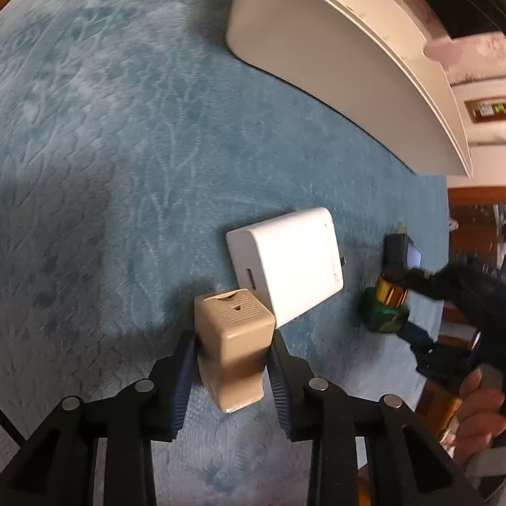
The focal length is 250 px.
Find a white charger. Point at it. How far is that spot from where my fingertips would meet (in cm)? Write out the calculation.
Where the fingertips would meet: at (228, 338), depth ≈ 13.1 cm
White charger: at (286, 259), depth ≈ 11.8 cm
Forward = object depth - fingertip depth = 11.8 - 13.1 = -1.3 cm
Right of the fingertips ≈ 2.7 cm
Down from the fingertips ≈ -4.1 cm
Straight-line distance = √(forward² + right² + down²) = √((-1.3)² + 2.7² + (-4.1)²) = 5.1 cm
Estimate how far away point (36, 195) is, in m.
0.09
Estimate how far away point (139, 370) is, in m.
0.12
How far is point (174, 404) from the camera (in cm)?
7.0
